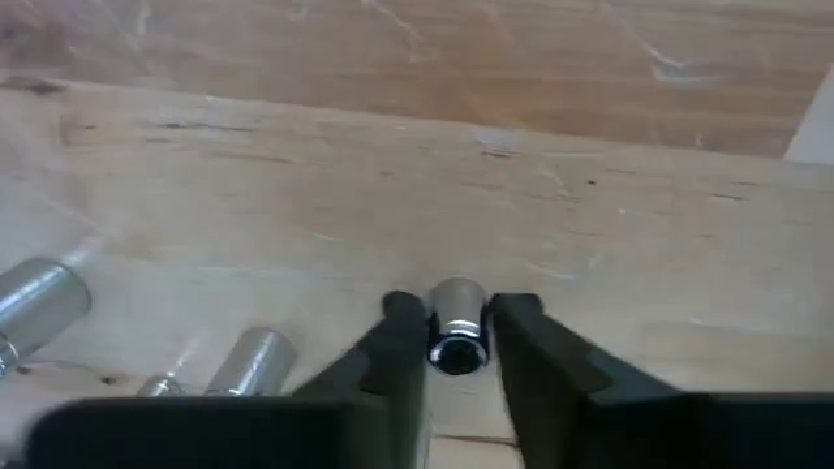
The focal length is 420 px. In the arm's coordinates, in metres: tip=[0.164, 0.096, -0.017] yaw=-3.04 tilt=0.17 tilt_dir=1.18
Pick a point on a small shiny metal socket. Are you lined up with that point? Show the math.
Small shiny metal socket: pixel (456, 341)
Spot straight below the gripper: (465, 307)
Offset right in the image: about -0.002 m
Offset up in the image: about 0.003 m
Image right, in the arm's axes = (cos(yaw), sin(yaw)) = (cos(-3.04), sin(-3.04)) = (-0.995, -0.101)
Image up, in the arm's axes = (-sin(yaw), cos(yaw)) = (0.101, -0.995)
Move = offset right * image right + offset up * image up = -0.002 * (-0.995, -0.101) + 0.003 * (0.101, -0.995) = (0.002, -0.003) m
New position = tip + move = (0.164, 0.096) + (0.002, -0.003) = (0.166, 0.093) m
Length of the move = sqrt(0.002^2 + (-0.003)^2) = 0.004 m
Lined up (within 0.02 m)? 0.004 < 0.02, so yes
